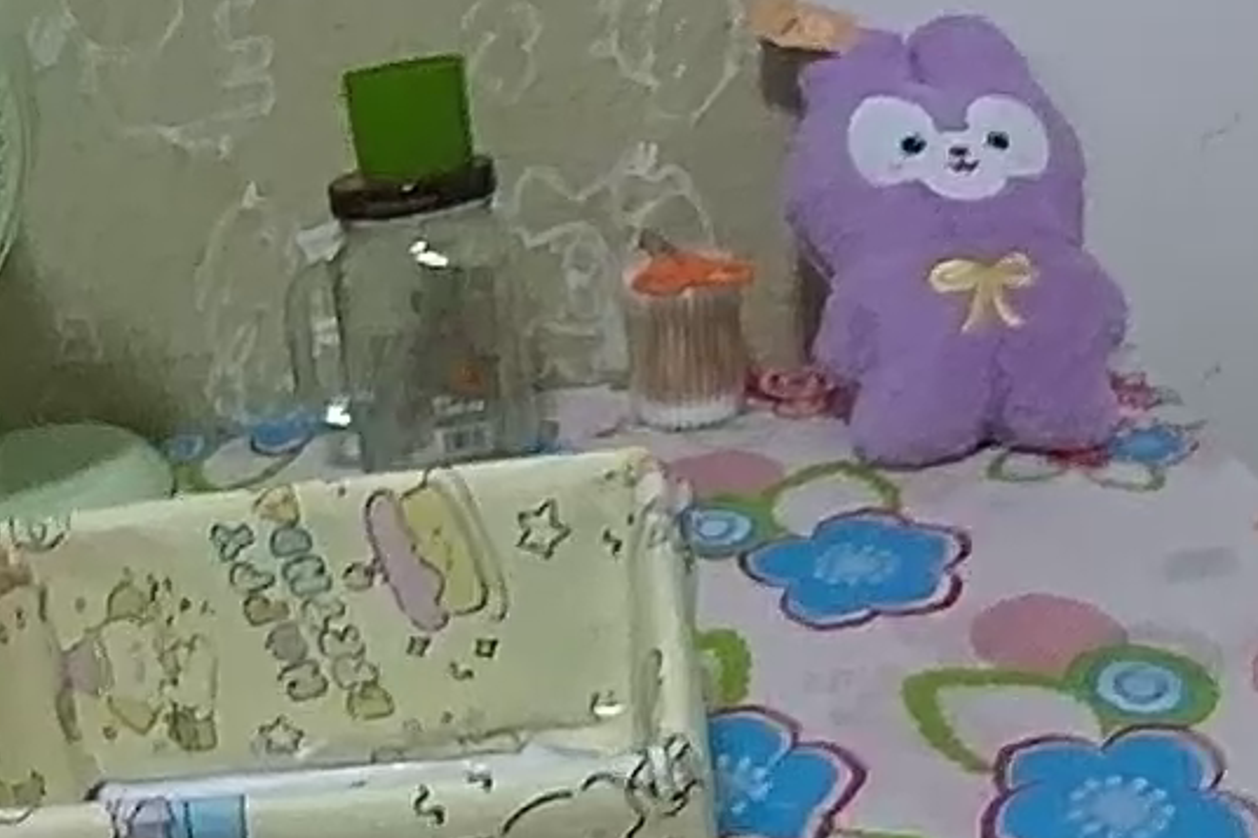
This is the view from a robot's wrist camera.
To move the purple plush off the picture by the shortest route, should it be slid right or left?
Right
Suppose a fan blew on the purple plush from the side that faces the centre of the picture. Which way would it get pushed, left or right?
Right
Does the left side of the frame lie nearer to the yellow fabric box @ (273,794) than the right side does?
Yes
